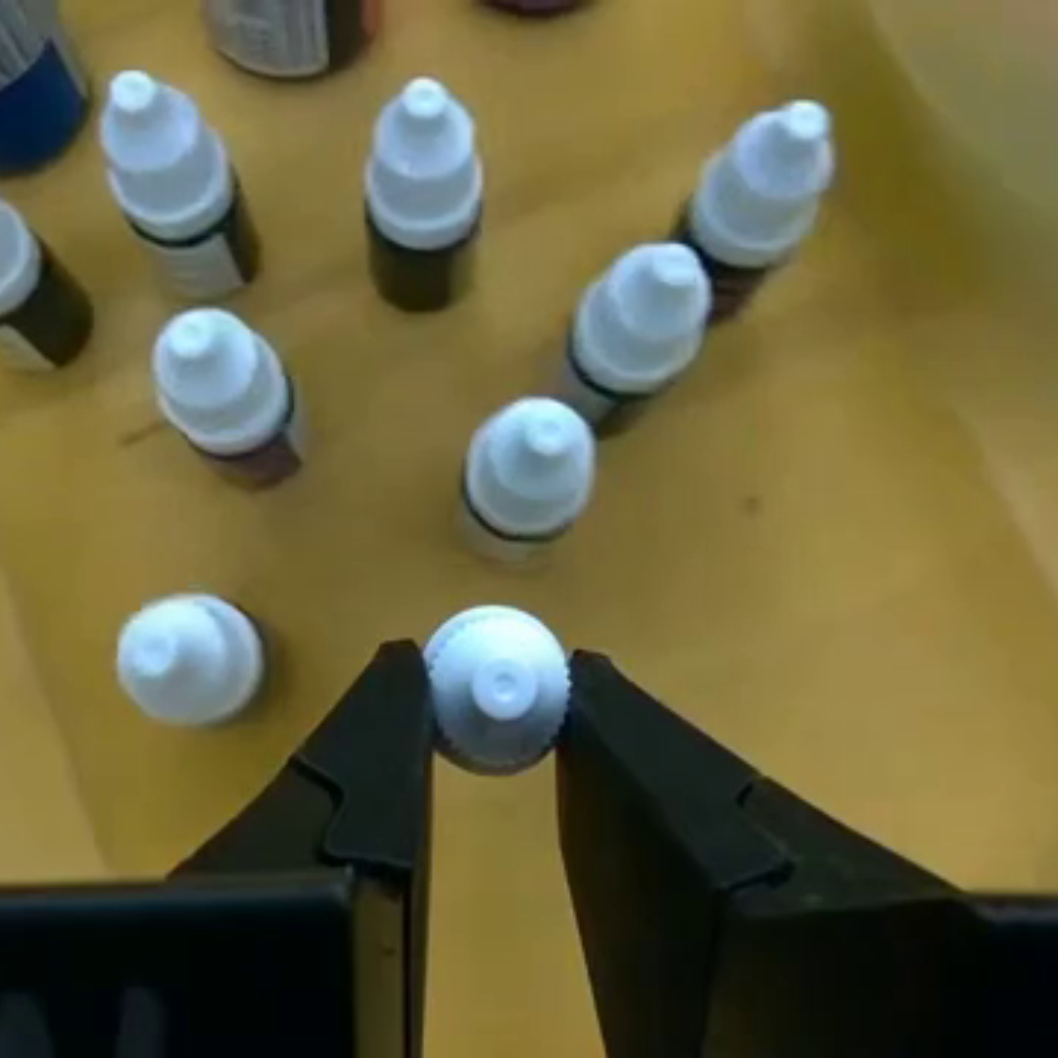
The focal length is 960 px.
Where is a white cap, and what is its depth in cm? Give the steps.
Location: (427, 166)
Edge pixels: (423, 77), (423, 248)
Size in the image = 248 - 77 = 171 px
True size: about 2.5 cm
Distance from the camera = focal length * true size / size in the image = 960 * 2.5 / 171 = 14.0 cm
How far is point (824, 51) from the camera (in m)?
0.175
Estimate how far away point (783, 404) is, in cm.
16.9
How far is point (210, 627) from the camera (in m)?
0.123
